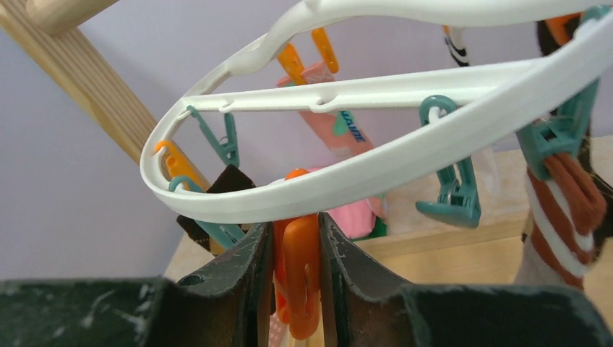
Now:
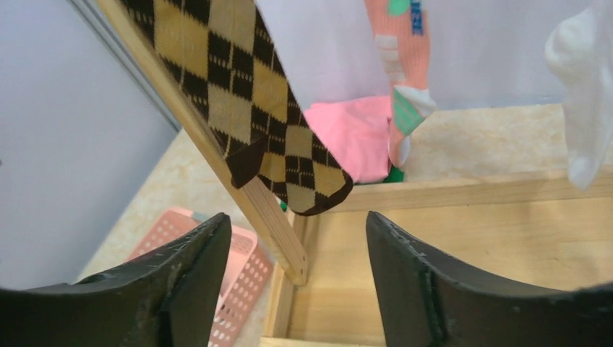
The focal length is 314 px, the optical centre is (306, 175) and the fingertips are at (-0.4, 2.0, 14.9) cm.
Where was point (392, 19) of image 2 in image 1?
[339, 137]
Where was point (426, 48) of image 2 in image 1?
[370, 146]
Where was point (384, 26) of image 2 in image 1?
[336, 142]
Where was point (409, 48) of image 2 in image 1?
[359, 150]
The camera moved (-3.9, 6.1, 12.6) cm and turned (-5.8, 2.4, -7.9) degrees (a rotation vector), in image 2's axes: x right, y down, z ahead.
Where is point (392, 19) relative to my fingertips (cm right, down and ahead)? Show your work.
In image 1: (339, 137)
Lens distortion: small
With the camera's turn undone = (339, 137) rotated by (5.8, -2.4, 7.9) degrees = (333, 109)
Disparity in y = 109 - 19 = 90 px
Pixels from centre = 109 - 175 = -66 px
Depth = (focal length * move down - pixels from centre * move ahead) / disparity = (314 * 6.1 - (-66) * 12.6) / 90 = (1915.4 - (-831.6)) / 90 = 2747 / 90 = 30.5 cm
Right of the camera ≈ 8.4 cm
Down from the camera ≈ -15.3 cm
Offset = (right, down, depth) - fingertips = (8.4, -15.3, 30.5) - (-0.4, 2.0, 14.9) = (8.8, -17.3, 15.6) cm
Between the fingers? no
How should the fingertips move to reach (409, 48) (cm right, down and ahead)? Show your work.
In image 1: (359, 150)
Lens distortion: small
With the camera's turn undone = (359, 150) rotated by (5.8, -2.4, 7.9) degrees = (351, 125)
Disparity in y = 125 - 48 = 77 px
Pixels from centre = 125 - 175 = -50 px
Depth = (focal length * move down - pixels from centre * move ahead) / disparity = (314 * 6.1 - (-50) * 12.6) / 77 = (1915.4 - (-630)) / 77 = 2545.4 / 77 = 33.1 cm
Right of the camera = (x - centre x) * depth / focal length = (409 - 306) * 33.1 / 314 = 10.9 cm
Down from the camera = (y - centre y) * depth / focal length = (48 - 175) * 33.1 / 314 = -13.4 cm
Offset = (right, down, depth) - fingertips = (10.9, -13.4, 33.1) - (-0.4, 2.0, 14.9) = (11.3, -15.4, 18.2) cm
Between the fingers? no
